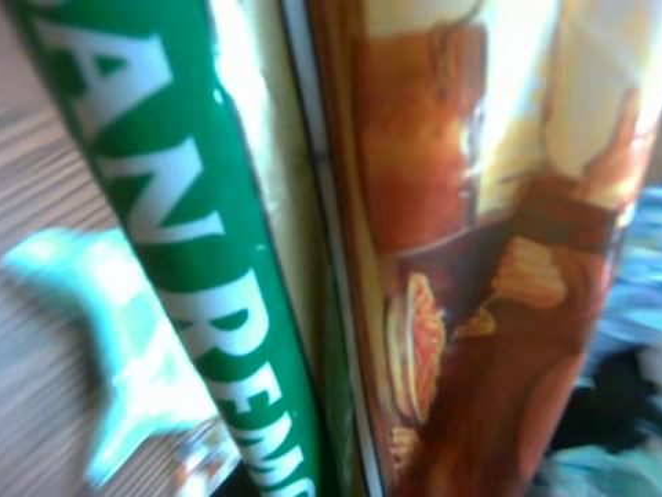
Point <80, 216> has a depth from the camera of 0.291 metres.
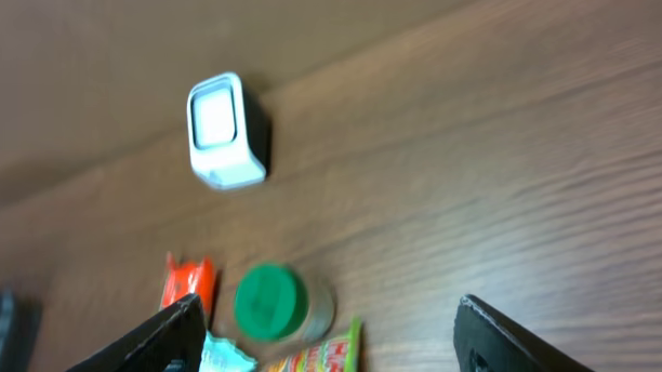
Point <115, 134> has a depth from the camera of 0.602 metres.
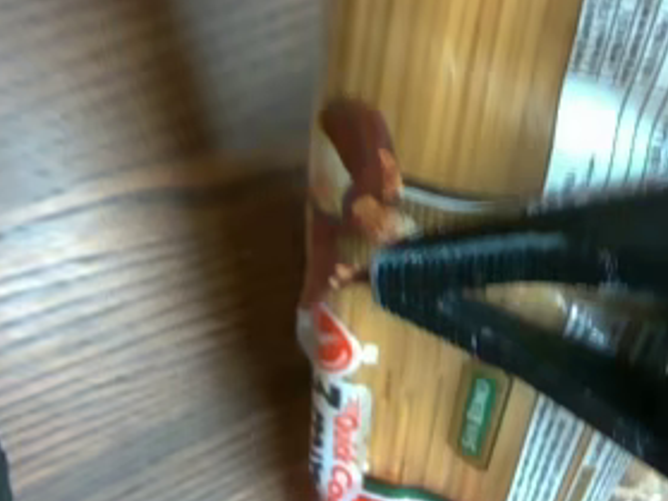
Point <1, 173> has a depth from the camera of 0.219 metres.
